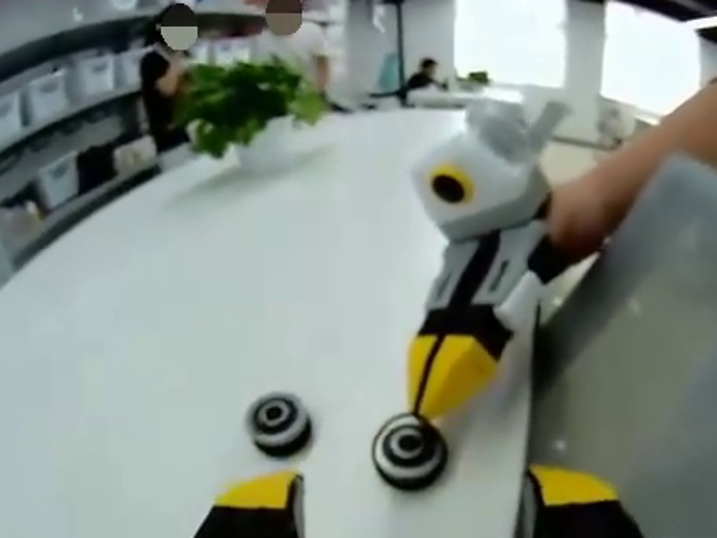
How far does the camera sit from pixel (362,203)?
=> 55.5 cm.
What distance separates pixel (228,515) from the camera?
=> 7.5 cm.
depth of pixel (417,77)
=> 389.9 cm.
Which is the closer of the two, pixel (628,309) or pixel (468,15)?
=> Pixel (628,309).
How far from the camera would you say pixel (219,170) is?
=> 94.4 cm.
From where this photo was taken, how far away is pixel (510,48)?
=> 379.8 cm.
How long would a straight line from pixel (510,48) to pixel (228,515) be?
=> 523.5 cm.
